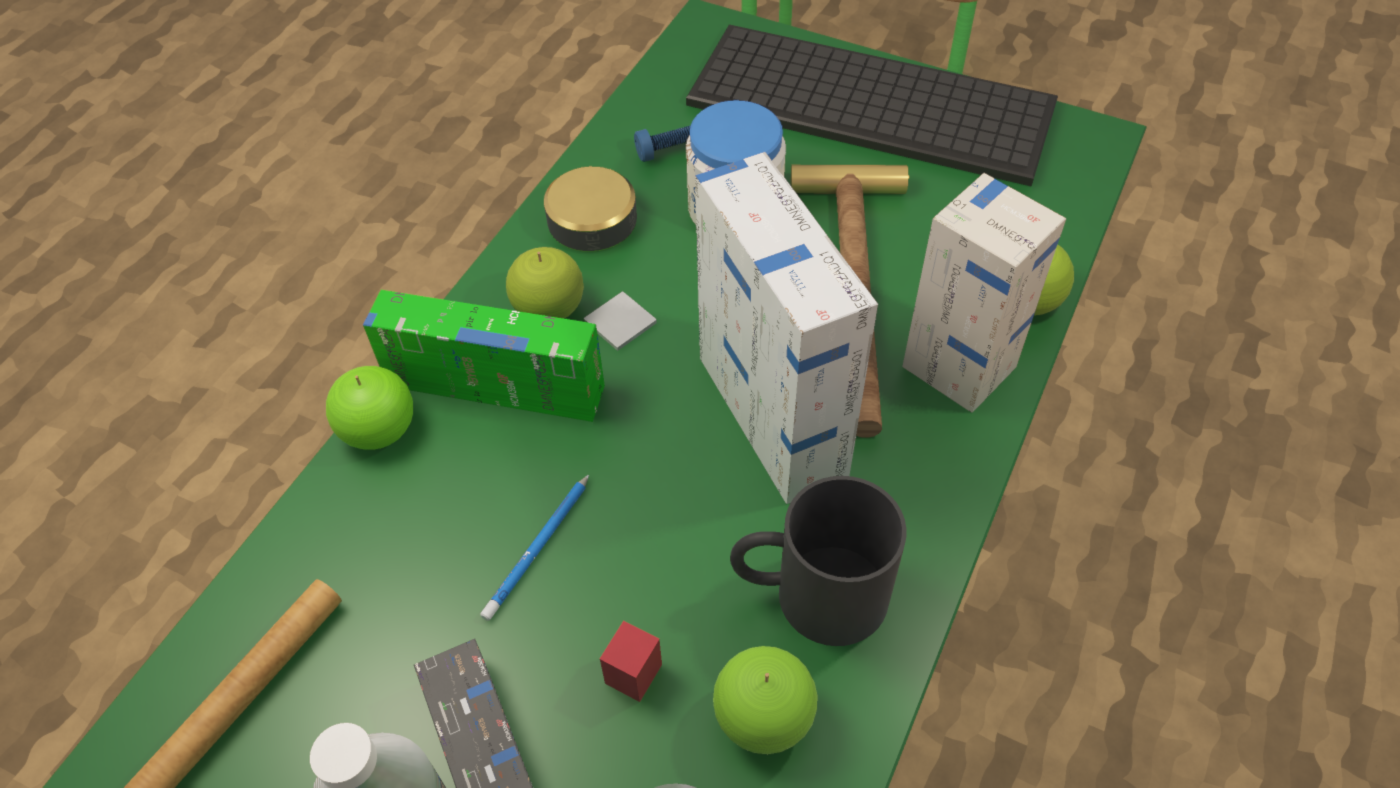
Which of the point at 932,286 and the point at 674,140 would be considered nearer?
the point at 932,286

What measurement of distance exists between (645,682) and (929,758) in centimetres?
92.9

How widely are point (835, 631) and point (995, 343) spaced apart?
255 millimetres

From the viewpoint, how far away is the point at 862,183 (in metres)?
1.08

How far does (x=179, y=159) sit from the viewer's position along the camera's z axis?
2360 millimetres

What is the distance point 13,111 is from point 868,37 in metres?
1.87

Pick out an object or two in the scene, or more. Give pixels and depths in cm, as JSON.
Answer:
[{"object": "keyboard", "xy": [881, 103], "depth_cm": 115.7}, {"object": "can", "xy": [590, 209], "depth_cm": 104.8}]

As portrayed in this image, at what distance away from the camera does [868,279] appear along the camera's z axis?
1.01 m

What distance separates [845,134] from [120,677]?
1.33 m

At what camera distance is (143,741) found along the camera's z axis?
79.4 centimetres

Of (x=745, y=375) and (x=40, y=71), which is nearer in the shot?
(x=745, y=375)

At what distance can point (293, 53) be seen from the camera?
2.56 meters

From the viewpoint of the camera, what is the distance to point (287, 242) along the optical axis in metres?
2.21

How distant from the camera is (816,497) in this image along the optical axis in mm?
805

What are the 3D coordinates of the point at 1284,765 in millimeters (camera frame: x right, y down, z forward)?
(811, 516, 1584)

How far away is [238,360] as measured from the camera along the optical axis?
6.698ft

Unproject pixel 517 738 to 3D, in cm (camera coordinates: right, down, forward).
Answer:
(-12.7, 23.9, 79.1)

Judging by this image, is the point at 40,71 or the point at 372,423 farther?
the point at 40,71
